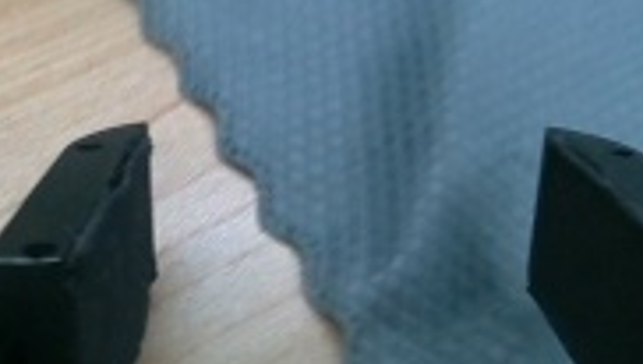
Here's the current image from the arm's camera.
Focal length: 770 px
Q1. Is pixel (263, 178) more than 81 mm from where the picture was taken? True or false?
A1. true

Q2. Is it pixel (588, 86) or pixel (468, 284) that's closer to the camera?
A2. pixel (468, 284)

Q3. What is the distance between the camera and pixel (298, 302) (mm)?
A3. around 111 mm

